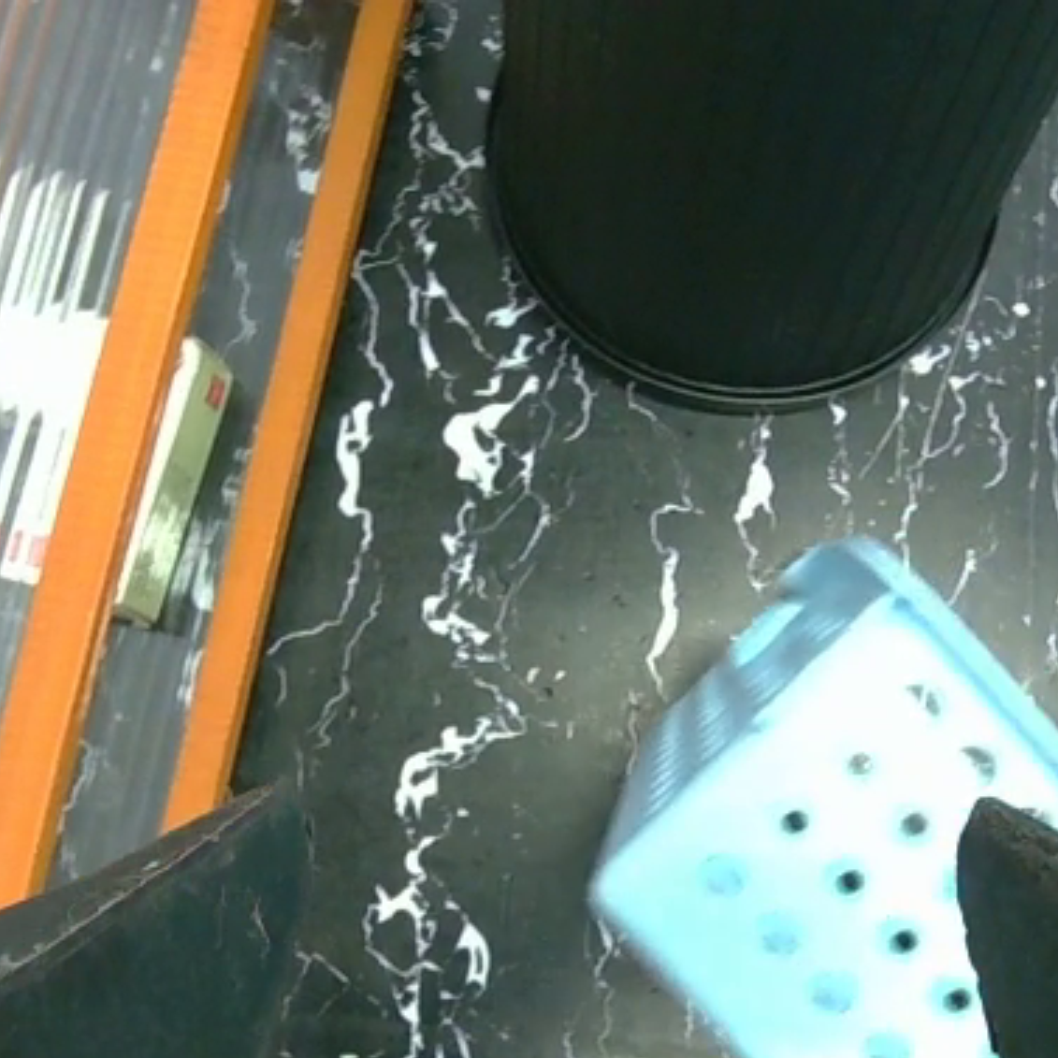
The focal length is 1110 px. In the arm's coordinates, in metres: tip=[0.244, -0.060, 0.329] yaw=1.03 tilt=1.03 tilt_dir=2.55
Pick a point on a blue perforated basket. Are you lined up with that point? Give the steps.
Blue perforated basket: at (888, 874)
Going straight down, the gripper lands at: (583, 842)
Gap right in the image ≈ 0.051 m
Gap up in the image ≈ -0.008 m
Image right, in the arm's axes = (cos(yaw), sin(yaw)) = (cos(1.03), sin(1.03)) = (0.515, 0.857)
Image up, in the arm's axes = (-sin(yaw), cos(yaw)) = (-0.857, 0.515)
Move = gap right × image right + gap up × image up = 0.051 × (0.515, 0.857) + (-0.008) × (-0.857, 0.515) = (0.033, 0.040) m
Goal = tip + move = (0.244, -0.060) + (0.033, 0.040) = (0.277, -0.020) m
Length of the move = √(0.033² + 0.040²) = 0.052 m
Lined up (within 0.02 m)? 0.052 ≥ 0.02, so no
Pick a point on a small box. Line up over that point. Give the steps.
Small box: at (175, 478)
Going straight down, the gripper lands at: (583, 842)
Gap right in the image ≈ -0.166 m
Gap up in the image ≈ 0.143 m
Image right, in the arm's axes = (cos(yaw), sin(yaw)) = (cos(1.03), sin(1.03)) = (0.515, 0.857)
Image up, in the arm's axes = (-sin(yaw), cos(yaw)) = (-0.857, 0.515)
Move = gap right × image right + gap up × image up = -0.166 × (0.515, 0.857) + 0.143 × (-0.857, 0.515) = (-0.208, -0.069) m
Goal = tip + move = (0.244, -0.060) + (-0.208, -0.069) = (0.036, -0.129) m
Length of the move = √((-0.208)² + (-0.069)²) = 0.219 m
Lined up before the move (within 0.02 m)? 0.219 ≥ 0.02, so no
